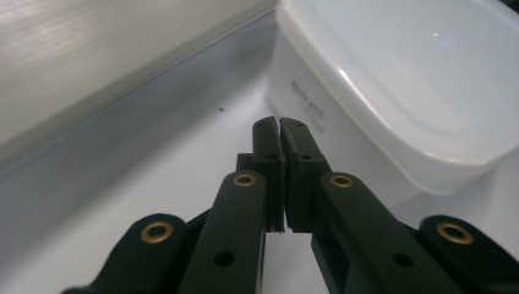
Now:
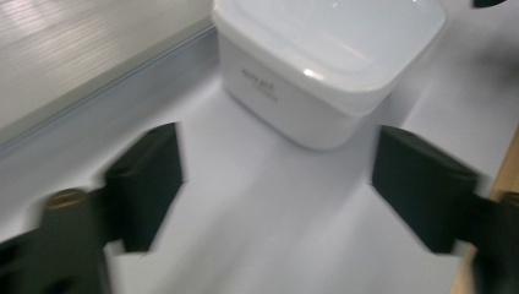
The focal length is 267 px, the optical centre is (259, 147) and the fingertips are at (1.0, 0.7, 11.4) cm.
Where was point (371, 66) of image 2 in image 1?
[459, 132]
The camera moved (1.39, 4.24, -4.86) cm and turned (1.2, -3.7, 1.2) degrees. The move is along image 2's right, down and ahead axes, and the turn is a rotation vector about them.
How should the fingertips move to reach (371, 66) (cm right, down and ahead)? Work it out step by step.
In image 1: (459, 132)
Lens distortion: small
Without the rotation = (459, 132) rotated by (-1.2, 3.7, -1.2) degrees = (487, 132)
Disparity in x = 487 - 371 = 116 px
Pixels from centre = 487 - 259 = 228 px
Depth = (focal length * move right - pixels from centre * move ahead) / disparity = (267 * 1.39 - 228 * (-4.86)) / 116 = (371.13 - (-1108.08)) / 116 = 1479.21 / 116 = 12.8 cm
Right of the camera = (x - centre x) * depth / focal length = (371 - 259) * 12.8 / 267 = 5.4 cm
Down from the camera = (y - centre y) * depth / focal length = (66 - 147) * 12.8 / 267 = -3.9 cm
From the fingertips = (right, down, depth) - fingertips = (5.4, -3.9, 12.8) - (1.0, 0.7, 11.4) = (4.4, -4.6, 1.4) cm
Between the fingers? no
